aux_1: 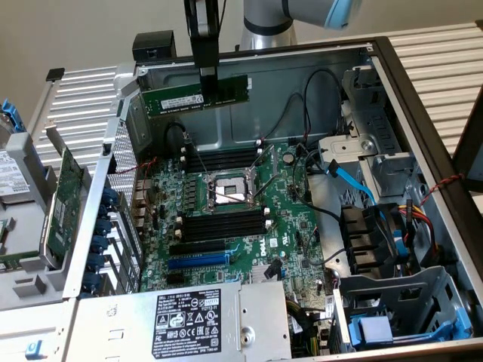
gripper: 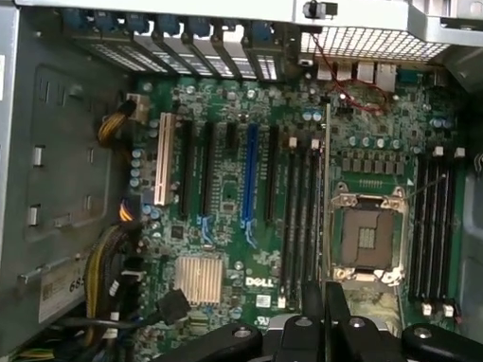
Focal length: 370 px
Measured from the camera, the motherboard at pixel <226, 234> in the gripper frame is 360 mm away.
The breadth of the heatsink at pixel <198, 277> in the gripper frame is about 43 mm.
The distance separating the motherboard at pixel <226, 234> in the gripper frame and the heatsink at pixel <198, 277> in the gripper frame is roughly 48 mm.
